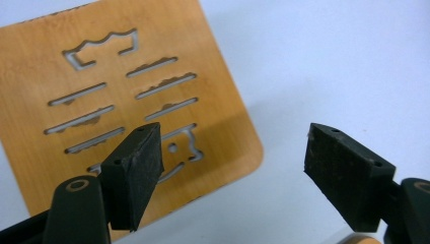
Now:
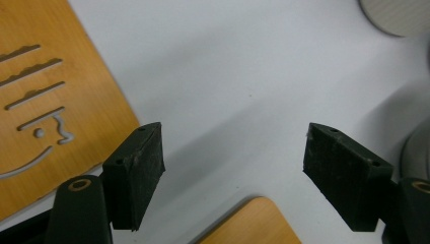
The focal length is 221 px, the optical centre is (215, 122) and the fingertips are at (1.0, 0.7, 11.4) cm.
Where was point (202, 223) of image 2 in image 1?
out of view
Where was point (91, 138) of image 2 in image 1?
[219, 159]
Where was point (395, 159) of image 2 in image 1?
out of view
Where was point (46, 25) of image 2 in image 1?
[183, 38]
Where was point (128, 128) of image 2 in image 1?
[252, 153]
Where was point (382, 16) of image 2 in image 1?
out of view
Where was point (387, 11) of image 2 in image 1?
out of view
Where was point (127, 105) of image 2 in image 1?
[252, 129]
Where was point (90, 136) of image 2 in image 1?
[218, 157]
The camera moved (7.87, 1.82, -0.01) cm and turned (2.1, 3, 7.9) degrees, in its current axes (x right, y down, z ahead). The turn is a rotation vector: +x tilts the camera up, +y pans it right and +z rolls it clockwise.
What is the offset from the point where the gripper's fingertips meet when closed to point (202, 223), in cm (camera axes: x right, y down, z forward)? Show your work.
Match in image 1: out of view, so can't triangulate
Estimated depth ≈ 15.1 cm
Right of the camera = (x - centre x) · depth / focal length = (202 - 215) · 15.1 / 221 = -0.9 cm
Down from the camera = (y - centre y) · depth / focal length = (223 - 122) · 15.1 / 221 = 6.9 cm
Offset = (right, down, depth) - fingertips = (-0.9, 6.9, 15.1) - (1.0, 0.7, 11.4) = (-1.9, 6.2, 3.7) cm
Would the fingertips close on that exact spot? no
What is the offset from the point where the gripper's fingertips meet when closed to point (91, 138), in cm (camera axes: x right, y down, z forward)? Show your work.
Match in image 1: (219, 159)
Lens distortion: small
Corrected for the turn = (219, 159) rotated by (-2.1, -3, -7.9) degrees = (213, 167)
Disparity in x = 213 - 91 = 122 px
Pixels from centre = 213 - 215 = -2 px
Depth = (focal length · move right - pixels from centre · move ahead) / disparity = (221 · 7.87 - (-2) · (-0.01)) / 122 = (1739.27 - 0.02) / 122 = 1739.25 / 122 = 14.3 cm
Right of the camera = (x - centre x) · depth / focal length = (91 - 215) · 14.3 / 221 = -8.0 cm
Down from the camera = (y - centre y) · depth / focal length = (138 - 122) · 14.3 / 221 = 1.0 cm
Offset = (right, down, depth) - fingertips = (-8.0, 1.0, 14.3) - (1.0, 0.7, 11.4) = (-9.0, 0.3, 2.9) cm
Would the fingertips close on that exact spot? no
